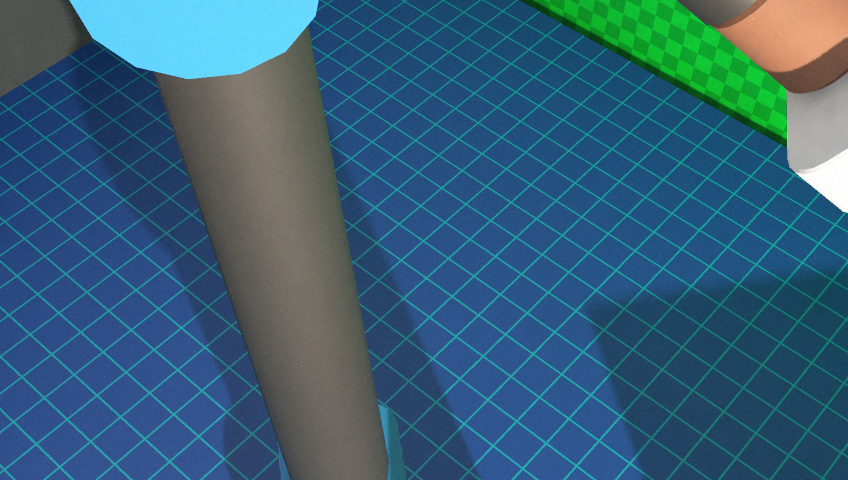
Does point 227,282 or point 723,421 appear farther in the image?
point 723,421

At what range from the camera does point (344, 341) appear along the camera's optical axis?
41.3 centimetres

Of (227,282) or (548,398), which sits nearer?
(227,282)

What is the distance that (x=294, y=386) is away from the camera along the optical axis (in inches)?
16.61

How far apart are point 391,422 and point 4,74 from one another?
476mm

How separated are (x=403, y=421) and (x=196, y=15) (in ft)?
1.471

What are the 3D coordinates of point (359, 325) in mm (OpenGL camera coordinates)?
(-24, -32, -424)

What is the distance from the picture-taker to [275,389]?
428mm

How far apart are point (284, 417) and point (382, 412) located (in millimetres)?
105

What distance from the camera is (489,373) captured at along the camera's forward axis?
70.9 centimetres

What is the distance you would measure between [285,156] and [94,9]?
8.0 centimetres

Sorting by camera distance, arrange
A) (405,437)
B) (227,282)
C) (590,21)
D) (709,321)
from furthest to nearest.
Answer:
1. (590,21)
2. (709,321)
3. (405,437)
4. (227,282)

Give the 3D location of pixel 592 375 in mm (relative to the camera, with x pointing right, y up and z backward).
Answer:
(105, -84, -709)

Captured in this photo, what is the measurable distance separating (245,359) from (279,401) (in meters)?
0.285

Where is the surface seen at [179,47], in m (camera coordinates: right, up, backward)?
(-0.060, 0.047, -0.278)

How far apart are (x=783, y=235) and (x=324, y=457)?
17.28 inches

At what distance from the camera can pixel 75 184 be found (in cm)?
80.4

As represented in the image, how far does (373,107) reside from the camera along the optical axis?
0.857 metres

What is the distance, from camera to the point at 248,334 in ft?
1.332

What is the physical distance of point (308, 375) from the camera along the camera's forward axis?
0.416 m

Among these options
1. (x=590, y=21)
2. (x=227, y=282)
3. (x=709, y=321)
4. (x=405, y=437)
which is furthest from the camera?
(x=590, y=21)

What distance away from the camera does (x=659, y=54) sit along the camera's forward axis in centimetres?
88.8

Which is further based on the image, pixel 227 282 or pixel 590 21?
pixel 590 21
